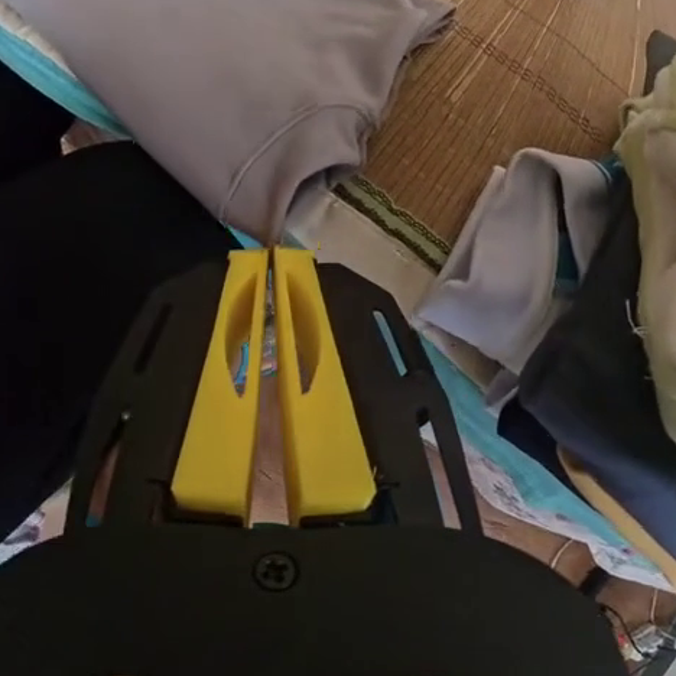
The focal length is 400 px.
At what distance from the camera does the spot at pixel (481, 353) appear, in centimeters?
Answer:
26.9
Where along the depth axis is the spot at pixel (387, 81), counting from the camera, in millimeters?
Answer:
248
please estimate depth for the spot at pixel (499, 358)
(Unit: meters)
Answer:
0.254
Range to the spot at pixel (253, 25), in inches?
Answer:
9.3
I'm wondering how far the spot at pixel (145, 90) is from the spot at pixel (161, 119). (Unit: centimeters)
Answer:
2.9
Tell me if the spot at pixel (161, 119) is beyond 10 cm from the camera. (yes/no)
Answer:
Yes
